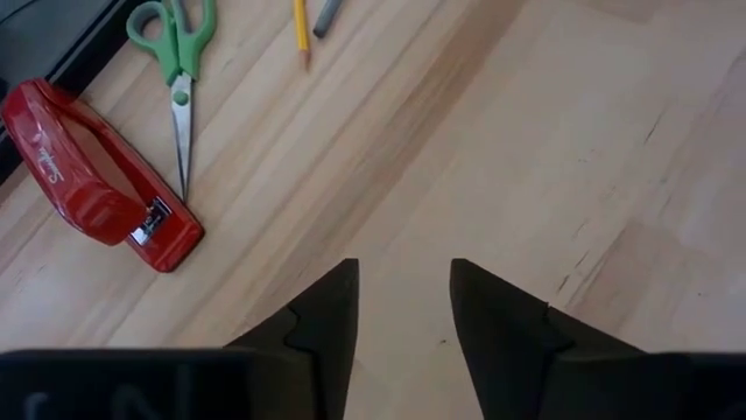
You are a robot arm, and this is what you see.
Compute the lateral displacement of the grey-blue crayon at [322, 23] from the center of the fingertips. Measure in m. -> left by 0.048 metres
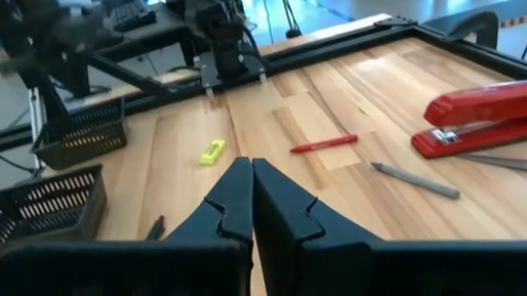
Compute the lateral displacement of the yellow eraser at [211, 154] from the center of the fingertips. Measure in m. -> left by 0.026 metres
